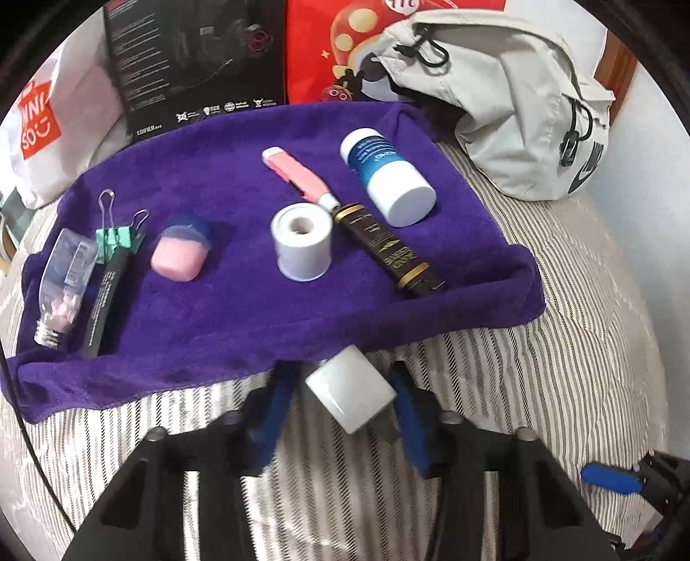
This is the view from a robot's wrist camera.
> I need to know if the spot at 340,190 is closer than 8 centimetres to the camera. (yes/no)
No
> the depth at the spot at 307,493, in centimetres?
From where the picture was taken, the spot at 307,493 is about 10 centimetres away.
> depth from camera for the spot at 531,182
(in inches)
The range from the camera to the spot at 531,182 is 7 inches.
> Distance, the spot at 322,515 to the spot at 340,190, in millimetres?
The real-world distance between the spot at 322,515 and the spot at 340,190 is approximately 197 millimetres.
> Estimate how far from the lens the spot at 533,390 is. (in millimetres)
From the lens, the spot at 533,390 is about 124 millimetres away.
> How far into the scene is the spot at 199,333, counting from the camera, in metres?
Looking through the camera, the spot at 199,333 is about 0.12 metres away.
